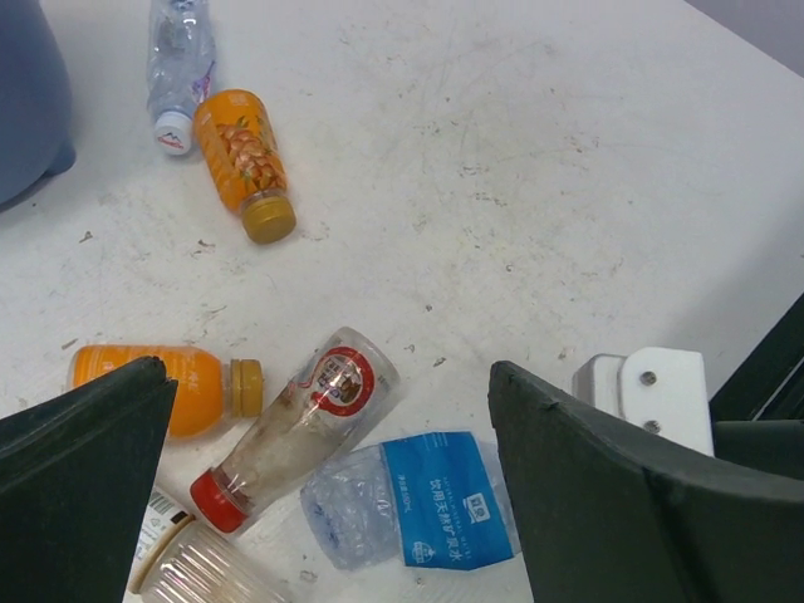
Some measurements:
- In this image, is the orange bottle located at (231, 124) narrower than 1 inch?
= no
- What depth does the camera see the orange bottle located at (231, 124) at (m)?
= 0.412
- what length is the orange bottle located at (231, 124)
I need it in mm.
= 120
